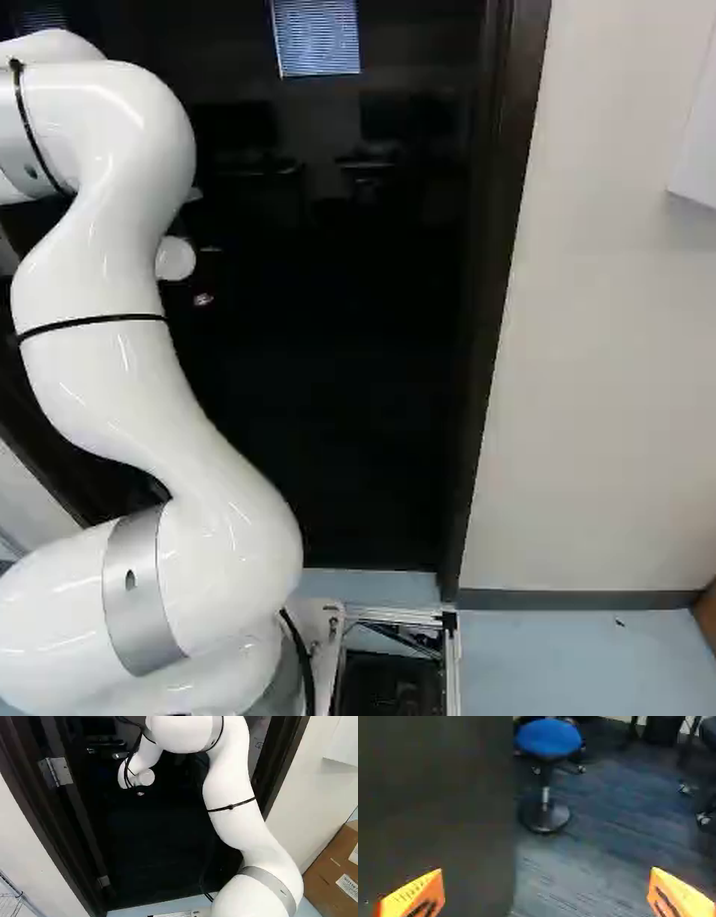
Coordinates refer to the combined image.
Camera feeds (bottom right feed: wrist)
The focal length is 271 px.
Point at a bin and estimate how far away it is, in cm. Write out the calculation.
Location: (664, 719)
Edges: (646, 717), (681, 725)
Apparent span = √((681 − 646)² + (725 − 717)²) = 36 px
Real span ≈ 31.7 cm
Distance from the camera = focal length × real span / apparent span = 271 × 31.7 / 36 = 238.6 cm
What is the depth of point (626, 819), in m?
1.693
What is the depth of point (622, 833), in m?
1.597
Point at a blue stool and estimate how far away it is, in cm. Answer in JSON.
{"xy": [548, 739], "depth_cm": 129.4}
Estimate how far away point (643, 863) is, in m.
1.413
